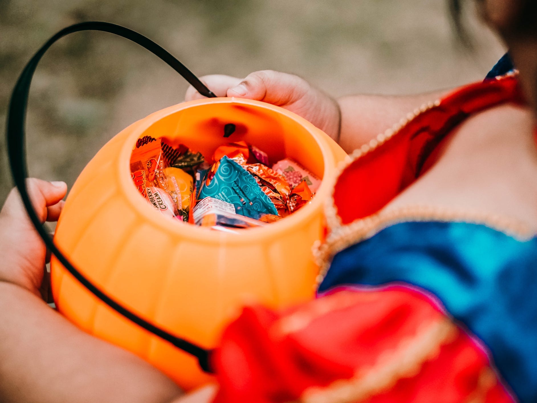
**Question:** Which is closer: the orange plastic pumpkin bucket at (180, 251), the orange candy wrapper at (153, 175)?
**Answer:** The orange plastic pumpkin bucket

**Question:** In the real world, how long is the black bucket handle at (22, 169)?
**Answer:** 0.207 m

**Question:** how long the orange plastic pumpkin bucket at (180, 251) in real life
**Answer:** 0.183 m

